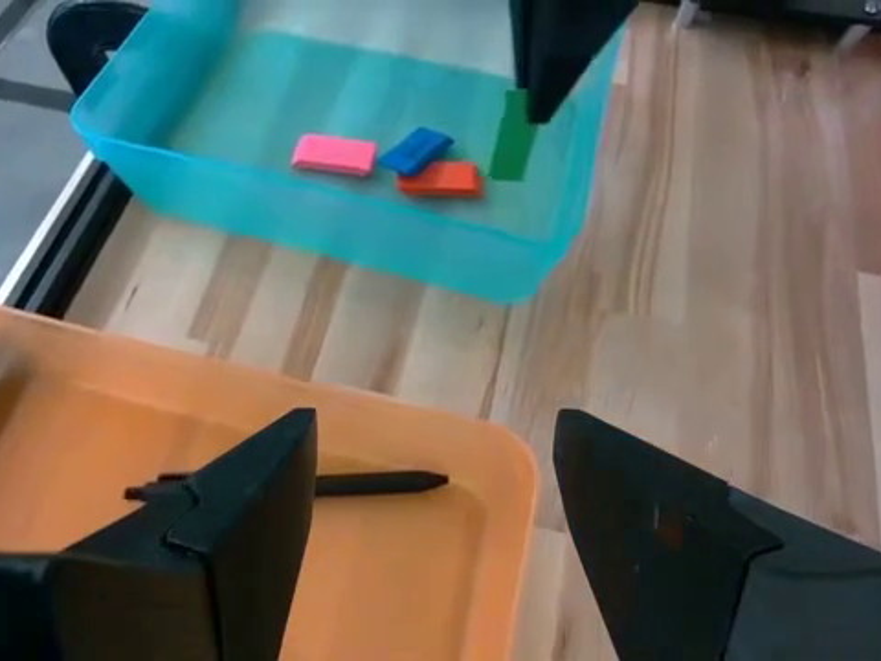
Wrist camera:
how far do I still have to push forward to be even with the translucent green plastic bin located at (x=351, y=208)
Around 7.6 in to go.

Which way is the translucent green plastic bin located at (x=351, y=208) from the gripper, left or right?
Left, I think.

